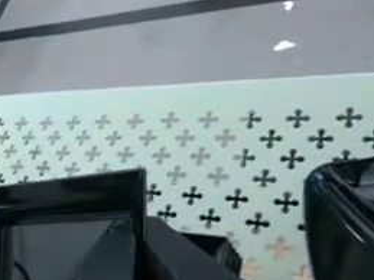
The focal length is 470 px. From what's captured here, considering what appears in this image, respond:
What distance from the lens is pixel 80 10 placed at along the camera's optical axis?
6.683 ft

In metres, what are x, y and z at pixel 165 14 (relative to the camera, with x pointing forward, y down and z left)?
(1.818, -0.474, 0.090)

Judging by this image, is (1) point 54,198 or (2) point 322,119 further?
(2) point 322,119

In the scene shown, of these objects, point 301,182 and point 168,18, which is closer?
point 301,182

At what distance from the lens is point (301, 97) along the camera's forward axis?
179mm

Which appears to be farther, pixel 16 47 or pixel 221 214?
pixel 16 47

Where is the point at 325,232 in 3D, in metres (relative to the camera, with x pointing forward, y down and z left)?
(0.126, 0.024, -0.034)

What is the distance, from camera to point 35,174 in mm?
202

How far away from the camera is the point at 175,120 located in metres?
0.192

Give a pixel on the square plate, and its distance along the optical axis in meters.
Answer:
(42, 249), 0.115 meters

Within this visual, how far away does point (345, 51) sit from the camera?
145.1 centimetres

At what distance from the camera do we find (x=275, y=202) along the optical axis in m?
0.163

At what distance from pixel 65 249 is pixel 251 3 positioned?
1.668 m

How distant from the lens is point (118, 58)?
1.774 meters

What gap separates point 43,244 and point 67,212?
1.1cm

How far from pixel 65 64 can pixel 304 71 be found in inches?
36.45

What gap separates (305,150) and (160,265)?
3.83 inches

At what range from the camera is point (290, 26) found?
1.574 m
